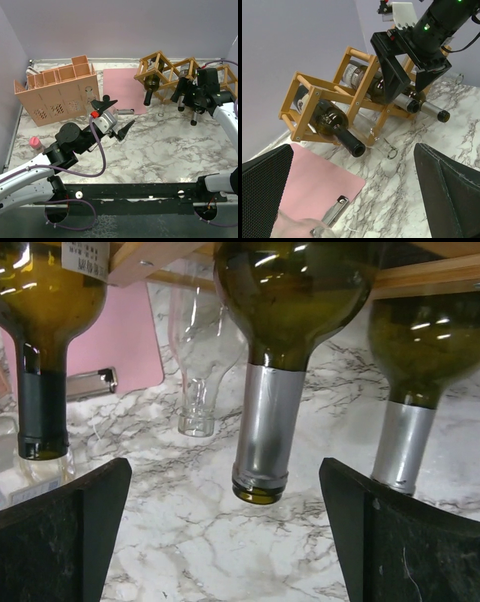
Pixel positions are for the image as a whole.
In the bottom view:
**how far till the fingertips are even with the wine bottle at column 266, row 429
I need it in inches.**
~0.6 inches

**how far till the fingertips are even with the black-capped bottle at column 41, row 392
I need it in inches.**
~2.5 inches

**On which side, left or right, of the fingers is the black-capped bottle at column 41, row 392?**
left

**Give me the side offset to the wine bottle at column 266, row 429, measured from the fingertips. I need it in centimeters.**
right: 1.9 centimeters

